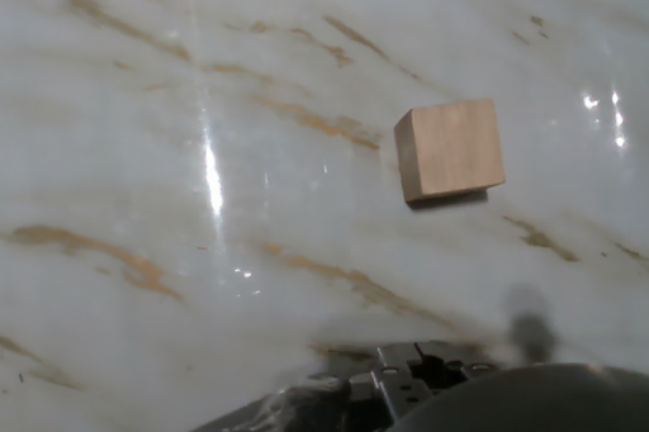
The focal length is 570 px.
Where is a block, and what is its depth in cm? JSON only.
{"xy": [448, 134], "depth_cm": 32.9}
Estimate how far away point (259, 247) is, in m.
0.364
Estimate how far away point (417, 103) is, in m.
0.378
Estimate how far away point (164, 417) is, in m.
0.354
